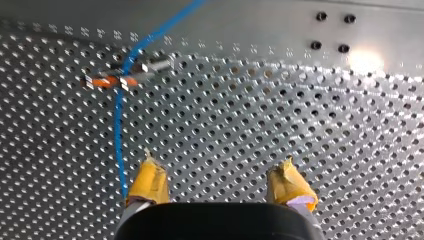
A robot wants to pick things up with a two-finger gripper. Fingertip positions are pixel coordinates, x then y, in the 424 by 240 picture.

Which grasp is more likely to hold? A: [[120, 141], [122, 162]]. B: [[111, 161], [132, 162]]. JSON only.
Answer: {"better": "B", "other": "too_narrow"}

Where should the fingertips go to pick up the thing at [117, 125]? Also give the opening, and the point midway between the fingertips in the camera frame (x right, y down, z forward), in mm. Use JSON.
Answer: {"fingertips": [[110, 151], [132, 152]], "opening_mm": 29, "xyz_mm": [-121, 31, 396]}

